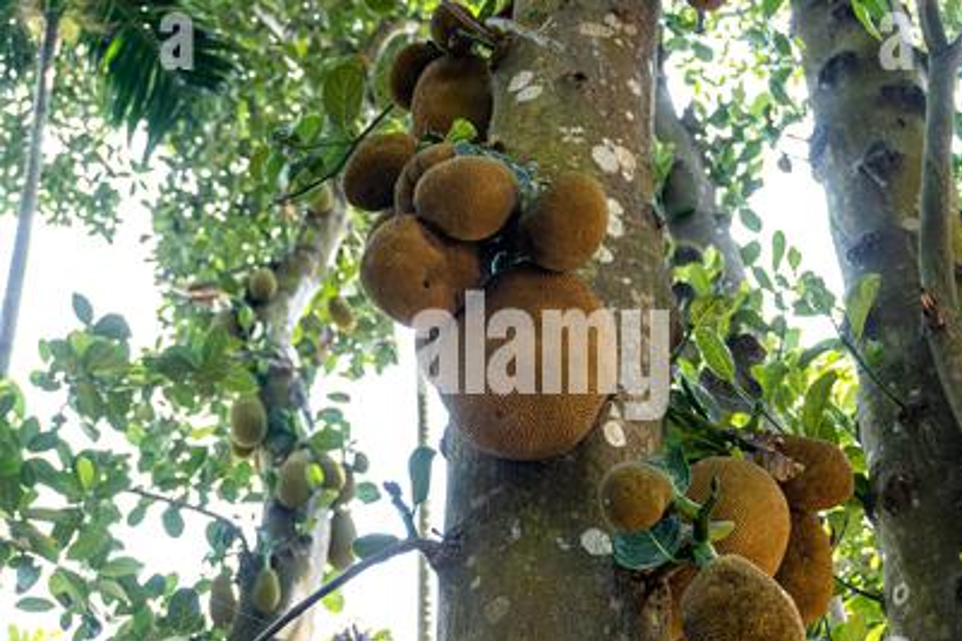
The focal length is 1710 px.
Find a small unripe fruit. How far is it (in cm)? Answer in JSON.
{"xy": [636, 495], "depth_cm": 272.5}
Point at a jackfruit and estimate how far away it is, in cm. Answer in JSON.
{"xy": [540, 406], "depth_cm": 290.2}
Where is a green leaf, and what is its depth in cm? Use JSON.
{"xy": [648, 546], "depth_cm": 276.1}
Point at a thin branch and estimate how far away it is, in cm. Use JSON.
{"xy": [298, 613], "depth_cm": 303.4}
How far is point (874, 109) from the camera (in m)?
4.390
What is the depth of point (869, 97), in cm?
443.1
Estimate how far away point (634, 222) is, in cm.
338.8
